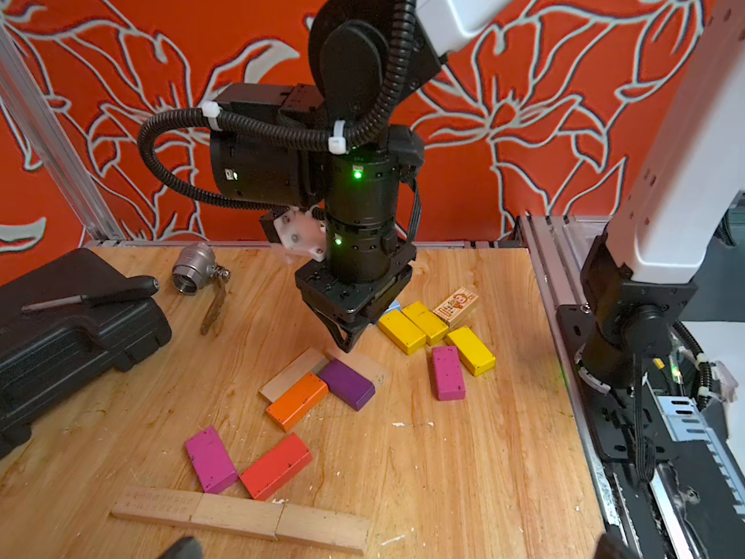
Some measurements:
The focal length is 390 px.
Suppose the picture is reflected across a vertical line. Would the orange block at pixel 302,397 then sit to the right or left of the magenta block at pixel 449,387? Format: JSON
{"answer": "right"}

For someone facing the camera, would it be right to tell them the orange block at pixel 302,397 is on their left compared to the magenta block at pixel 449,387? Format: JSON
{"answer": "no"}

